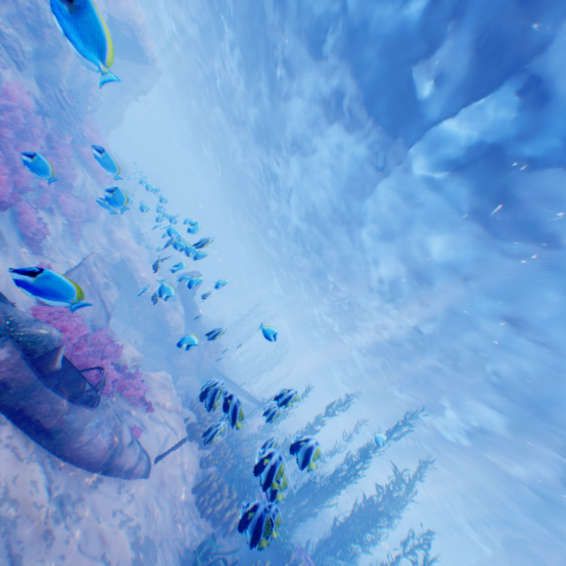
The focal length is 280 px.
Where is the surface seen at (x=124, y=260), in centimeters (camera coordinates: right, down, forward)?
(-1007, -143, 1795)

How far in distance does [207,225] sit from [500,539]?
6202cm

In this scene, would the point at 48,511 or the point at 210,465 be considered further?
the point at 210,465

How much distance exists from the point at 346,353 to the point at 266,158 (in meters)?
22.2

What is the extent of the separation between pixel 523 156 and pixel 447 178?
2439mm

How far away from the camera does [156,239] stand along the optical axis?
31.4 meters

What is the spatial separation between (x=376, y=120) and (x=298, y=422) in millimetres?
39938

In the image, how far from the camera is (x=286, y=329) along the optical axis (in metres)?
63.1

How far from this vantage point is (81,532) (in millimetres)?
4641

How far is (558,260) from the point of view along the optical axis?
840cm

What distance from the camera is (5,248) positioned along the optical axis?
6066 mm

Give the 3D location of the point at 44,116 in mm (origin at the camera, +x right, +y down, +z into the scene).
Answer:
(-9461, -6618, 11234)

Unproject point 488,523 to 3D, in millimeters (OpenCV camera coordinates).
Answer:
(16575, 19355, 22812)

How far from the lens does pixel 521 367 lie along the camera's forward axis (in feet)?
38.3

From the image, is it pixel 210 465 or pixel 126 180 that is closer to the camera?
pixel 210 465

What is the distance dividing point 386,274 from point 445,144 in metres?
8.39

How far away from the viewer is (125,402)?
815cm

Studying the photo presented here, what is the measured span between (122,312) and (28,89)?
12432mm

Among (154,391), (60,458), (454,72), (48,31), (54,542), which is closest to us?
(54,542)

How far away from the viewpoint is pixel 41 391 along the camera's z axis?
4445 millimetres

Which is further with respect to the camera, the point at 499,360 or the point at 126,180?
the point at 126,180

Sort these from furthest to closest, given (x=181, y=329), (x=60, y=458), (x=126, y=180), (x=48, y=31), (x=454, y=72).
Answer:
(x=126, y=180) > (x=181, y=329) > (x=48, y=31) > (x=454, y=72) > (x=60, y=458)

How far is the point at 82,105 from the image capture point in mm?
16828
